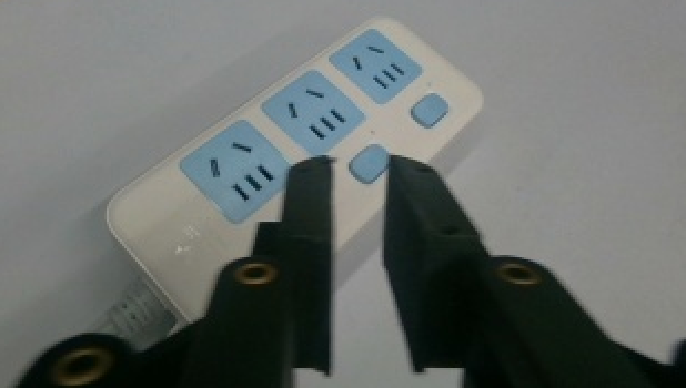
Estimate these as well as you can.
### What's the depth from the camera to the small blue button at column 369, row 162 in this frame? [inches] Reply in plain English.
The camera is separated from the small blue button at column 369, row 162 by 7.8 inches.

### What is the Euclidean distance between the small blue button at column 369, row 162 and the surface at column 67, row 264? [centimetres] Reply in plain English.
The segment joining the small blue button at column 369, row 162 and the surface at column 67, row 264 has a length of 12.6 centimetres.

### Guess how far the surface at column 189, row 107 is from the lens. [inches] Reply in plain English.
From the lens, the surface at column 189, row 107 is about 8.9 inches away.

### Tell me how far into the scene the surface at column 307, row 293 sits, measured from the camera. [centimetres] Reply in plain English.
The surface at column 307, row 293 appears at a camera distance of 8.1 centimetres.

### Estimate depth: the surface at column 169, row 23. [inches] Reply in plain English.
The estimated depth of the surface at column 169, row 23 from the camera is 9.6 inches.

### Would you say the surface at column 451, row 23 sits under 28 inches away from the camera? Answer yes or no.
Yes.

